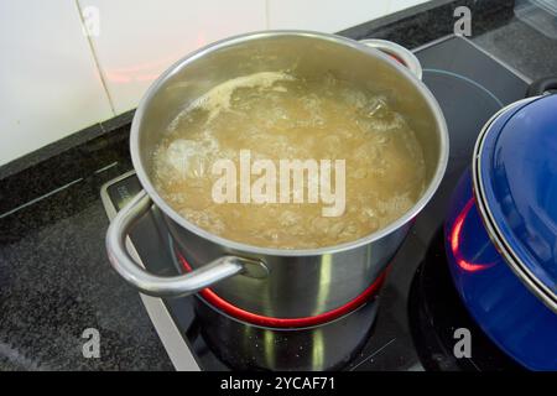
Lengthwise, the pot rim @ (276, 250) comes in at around 24 centimeters.
